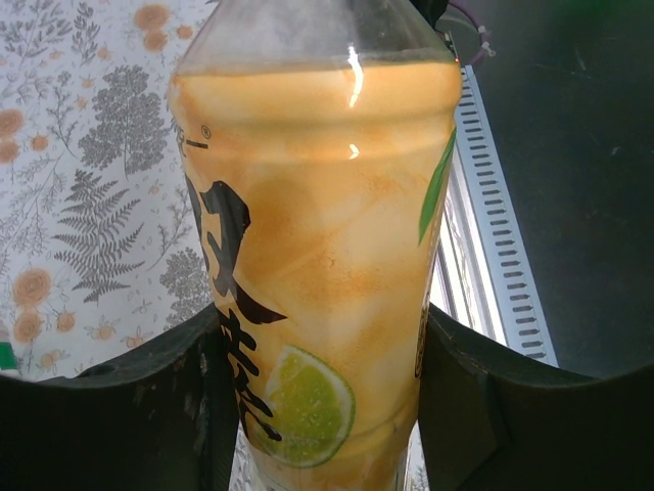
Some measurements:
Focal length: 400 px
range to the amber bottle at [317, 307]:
8 centimetres.
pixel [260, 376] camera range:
9 centimetres.
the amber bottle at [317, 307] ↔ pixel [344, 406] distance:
3 centimetres.
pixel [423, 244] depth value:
8 centimetres.
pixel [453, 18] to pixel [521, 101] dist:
14 centimetres.
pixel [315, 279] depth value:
8 centimetres.
